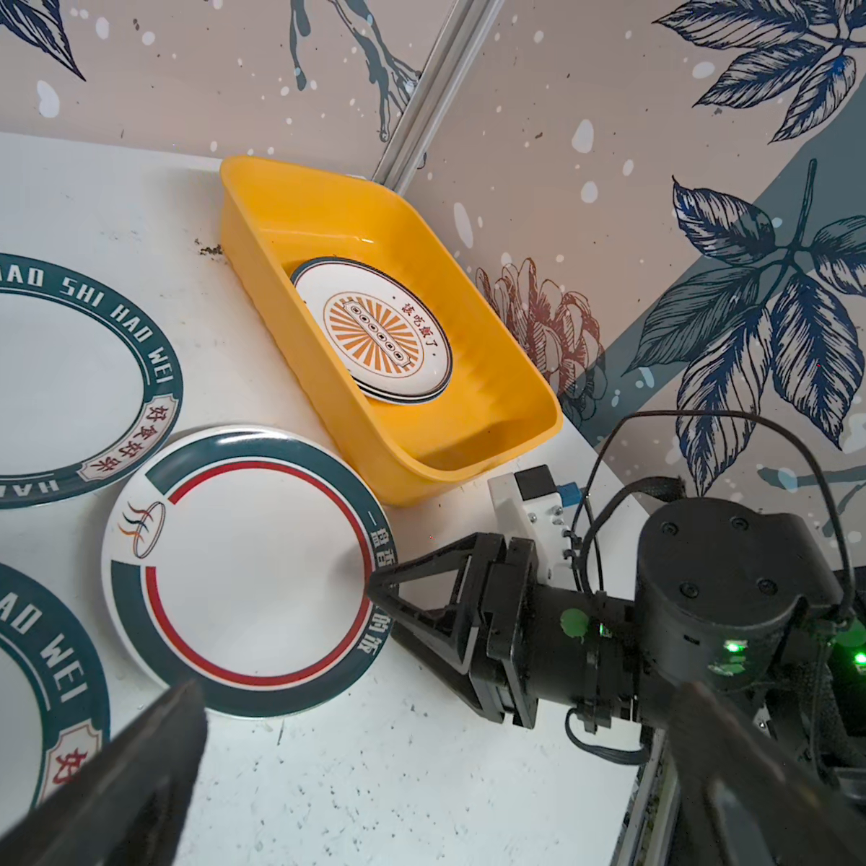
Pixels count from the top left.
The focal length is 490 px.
Lateral offset, tool tip to the top plate seen at column 383, row 329?
=> 4.9cm to the left
In this wrist-cam shot, is the white plate seen at column 248, row 530 on the left or the right side of the fingers?
=> Left
Say the depth of the top plate seen at column 383, row 329.
=> 51.4cm
The white plate seen at column 248, row 530: still ahead of the fingertips after they advance 30cm in the direction they face?
=> Nope
